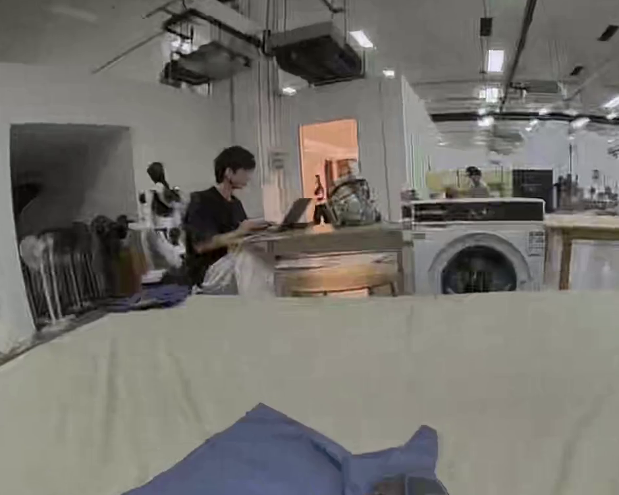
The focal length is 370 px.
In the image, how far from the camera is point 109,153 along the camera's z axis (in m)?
5.293

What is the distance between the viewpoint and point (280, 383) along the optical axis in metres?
0.648

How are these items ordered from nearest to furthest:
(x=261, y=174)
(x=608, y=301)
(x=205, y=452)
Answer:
(x=205, y=452), (x=608, y=301), (x=261, y=174)

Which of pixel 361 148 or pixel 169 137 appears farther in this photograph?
pixel 361 148

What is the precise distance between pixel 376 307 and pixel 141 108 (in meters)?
5.578

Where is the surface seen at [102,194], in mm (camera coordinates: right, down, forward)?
(-3255, -917, 5414)

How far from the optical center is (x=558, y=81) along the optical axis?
6685 mm

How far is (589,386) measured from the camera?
439 millimetres

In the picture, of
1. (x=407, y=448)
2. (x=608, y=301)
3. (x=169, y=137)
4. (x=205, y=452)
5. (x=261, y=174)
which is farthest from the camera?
(x=261, y=174)

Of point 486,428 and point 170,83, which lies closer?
point 486,428

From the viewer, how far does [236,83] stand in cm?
666.0

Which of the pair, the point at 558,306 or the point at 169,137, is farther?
the point at 169,137

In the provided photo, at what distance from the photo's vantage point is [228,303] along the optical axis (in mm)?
1299

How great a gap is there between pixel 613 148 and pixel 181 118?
336.79 inches

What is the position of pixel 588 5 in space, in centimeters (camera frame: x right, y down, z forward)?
(529.5, -557.2, 543.2)

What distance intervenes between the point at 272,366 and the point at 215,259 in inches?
60.08

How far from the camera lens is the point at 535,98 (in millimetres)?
6988

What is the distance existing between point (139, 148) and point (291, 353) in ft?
17.801

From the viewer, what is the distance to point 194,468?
1.421 feet

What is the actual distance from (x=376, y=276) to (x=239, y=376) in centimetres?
143.8

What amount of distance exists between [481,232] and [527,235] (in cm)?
20.5

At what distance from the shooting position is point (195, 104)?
247.40 inches

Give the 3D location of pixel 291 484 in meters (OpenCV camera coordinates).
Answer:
(-0.034, 0.273, 0.384)
